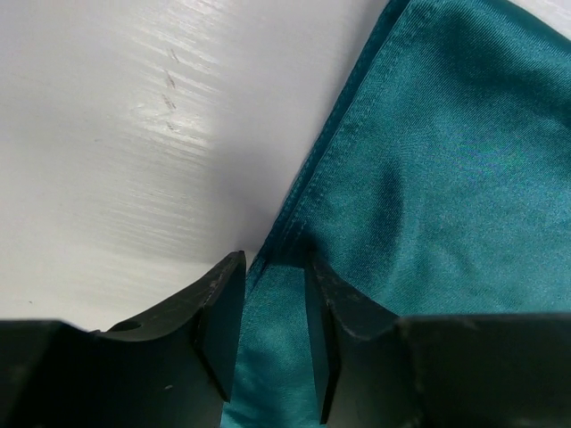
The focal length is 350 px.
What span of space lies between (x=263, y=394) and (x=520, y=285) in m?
0.15

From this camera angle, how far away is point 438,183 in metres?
0.14

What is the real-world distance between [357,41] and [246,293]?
0.11m

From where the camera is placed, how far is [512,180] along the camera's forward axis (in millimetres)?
137

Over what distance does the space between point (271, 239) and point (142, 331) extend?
8.2cm

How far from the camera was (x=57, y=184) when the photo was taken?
0.13 m

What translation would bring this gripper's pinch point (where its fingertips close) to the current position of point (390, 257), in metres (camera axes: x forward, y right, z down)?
(0.008, 0.052, 0.001)

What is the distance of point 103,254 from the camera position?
0.15 meters

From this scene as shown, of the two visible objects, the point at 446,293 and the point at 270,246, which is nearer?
the point at 270,246

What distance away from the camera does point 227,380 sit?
0.336 ft

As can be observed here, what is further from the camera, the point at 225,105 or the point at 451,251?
the point at 451,251

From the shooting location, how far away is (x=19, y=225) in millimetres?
139

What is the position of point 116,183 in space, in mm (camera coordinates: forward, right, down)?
(131, -65, -14)

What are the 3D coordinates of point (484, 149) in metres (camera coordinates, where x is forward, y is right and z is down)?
(0.131, 0.074, -0.026)

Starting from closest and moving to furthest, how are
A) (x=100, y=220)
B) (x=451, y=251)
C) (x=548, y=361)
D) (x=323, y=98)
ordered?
1. (x=548, y=361)
2. (x=323, y=98)
3. (x=100, y=220)
4. (x=451, y=251)

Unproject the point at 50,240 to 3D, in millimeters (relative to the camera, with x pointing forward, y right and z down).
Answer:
(143, -98, 9)

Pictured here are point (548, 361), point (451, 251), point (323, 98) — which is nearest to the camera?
point (548, 361)

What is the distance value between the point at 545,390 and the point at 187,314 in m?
0.07

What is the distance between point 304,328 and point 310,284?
0.228ft

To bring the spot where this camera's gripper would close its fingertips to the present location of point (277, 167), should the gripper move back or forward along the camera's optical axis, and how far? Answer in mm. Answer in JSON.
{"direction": "back", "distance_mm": 20}

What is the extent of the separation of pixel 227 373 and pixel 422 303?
0.372ft

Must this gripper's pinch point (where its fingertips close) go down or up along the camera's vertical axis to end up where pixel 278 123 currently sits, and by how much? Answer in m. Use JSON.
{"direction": "up", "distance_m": 0.050}

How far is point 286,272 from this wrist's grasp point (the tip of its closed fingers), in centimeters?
1.1

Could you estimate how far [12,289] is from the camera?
155 mm

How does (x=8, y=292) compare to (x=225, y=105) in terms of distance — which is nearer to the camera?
(x=225, y=105)

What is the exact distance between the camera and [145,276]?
15.3cm

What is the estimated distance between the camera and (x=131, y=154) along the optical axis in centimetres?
12.6
